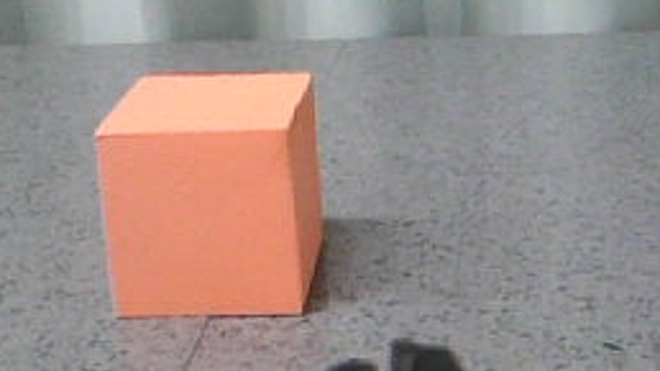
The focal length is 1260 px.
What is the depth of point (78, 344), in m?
0.383
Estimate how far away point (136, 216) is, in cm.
38.8
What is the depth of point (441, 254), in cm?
43.2
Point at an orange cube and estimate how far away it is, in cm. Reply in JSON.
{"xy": [211, 177], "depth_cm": 38.3}
